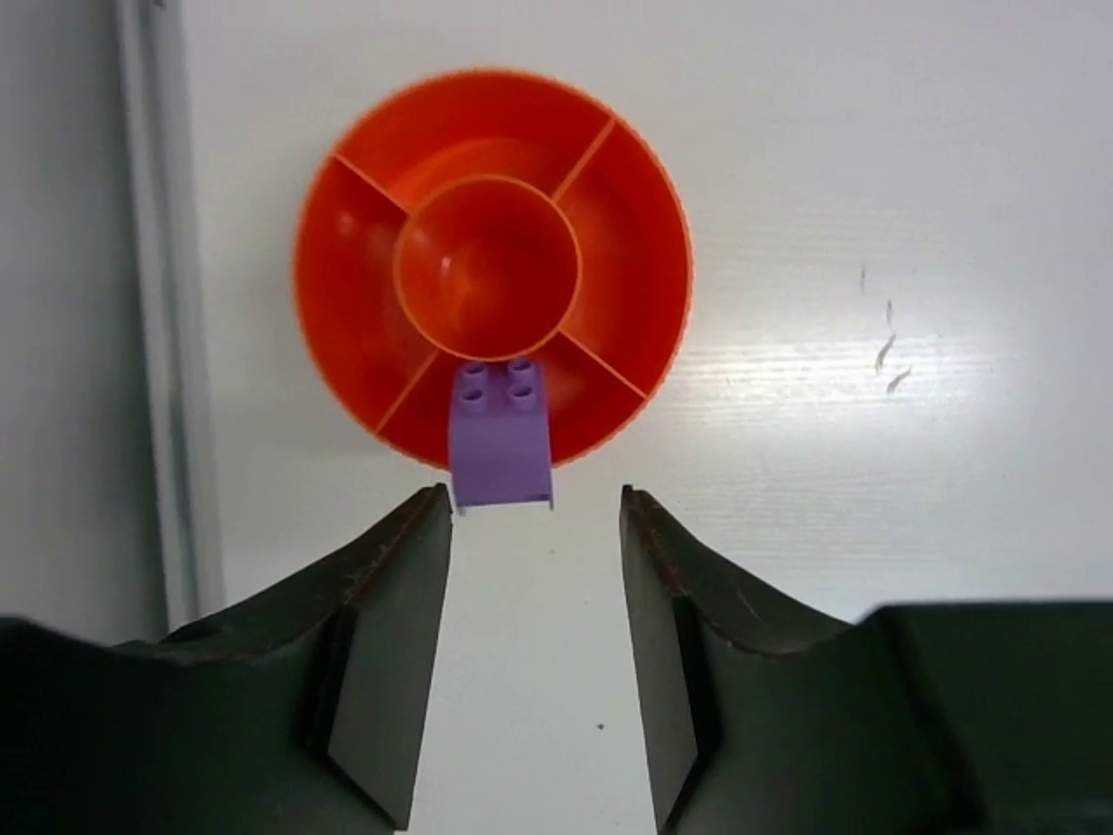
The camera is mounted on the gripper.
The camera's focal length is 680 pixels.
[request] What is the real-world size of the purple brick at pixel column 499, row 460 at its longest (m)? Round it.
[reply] Around 0.05 metres.
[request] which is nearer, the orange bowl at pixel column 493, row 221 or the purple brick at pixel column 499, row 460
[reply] The purple brick.
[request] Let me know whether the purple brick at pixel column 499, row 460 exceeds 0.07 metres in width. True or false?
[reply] False.
